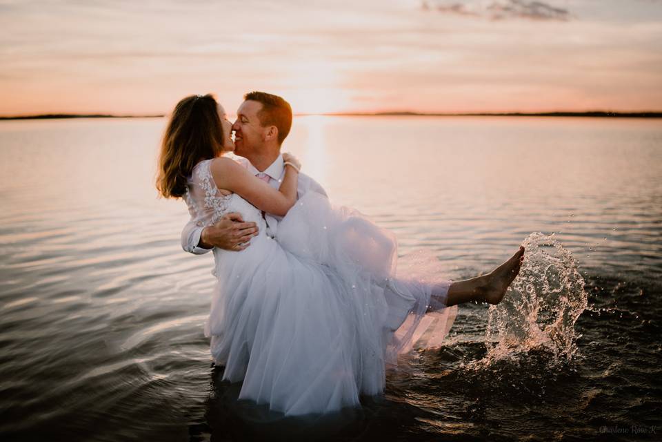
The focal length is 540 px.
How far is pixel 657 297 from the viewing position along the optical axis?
23.3 ft

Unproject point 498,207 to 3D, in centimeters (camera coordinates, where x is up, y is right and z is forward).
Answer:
(37, 465, 1493)

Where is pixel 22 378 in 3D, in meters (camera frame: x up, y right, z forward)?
(-1.54, -3.03, 5.29)

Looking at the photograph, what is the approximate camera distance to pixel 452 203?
15.7 m

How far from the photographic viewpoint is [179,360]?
5.68 meters

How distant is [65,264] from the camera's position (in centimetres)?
932

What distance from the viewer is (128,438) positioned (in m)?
4.28

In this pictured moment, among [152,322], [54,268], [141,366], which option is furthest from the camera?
[54,268]

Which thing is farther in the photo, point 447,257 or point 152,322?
point 447,257

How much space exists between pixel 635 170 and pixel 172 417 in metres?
24.5

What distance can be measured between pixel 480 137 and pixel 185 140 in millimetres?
67379

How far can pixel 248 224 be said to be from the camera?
4.73 m

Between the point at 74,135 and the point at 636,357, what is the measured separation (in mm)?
80657

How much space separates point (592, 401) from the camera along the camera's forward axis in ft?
14.9

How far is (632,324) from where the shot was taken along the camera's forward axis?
20.3ft

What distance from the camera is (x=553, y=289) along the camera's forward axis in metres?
7.64

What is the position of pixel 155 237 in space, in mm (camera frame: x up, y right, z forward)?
(-358, -3724, 11445)

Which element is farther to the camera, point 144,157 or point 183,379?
point 144,157

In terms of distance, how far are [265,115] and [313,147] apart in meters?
45.1

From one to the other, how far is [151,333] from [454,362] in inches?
137

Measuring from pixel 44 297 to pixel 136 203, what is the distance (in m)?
8.73

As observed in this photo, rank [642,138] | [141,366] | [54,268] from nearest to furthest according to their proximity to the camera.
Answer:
[141,366] < [54,268] < [642,138]

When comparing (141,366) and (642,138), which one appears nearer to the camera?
(141,366)
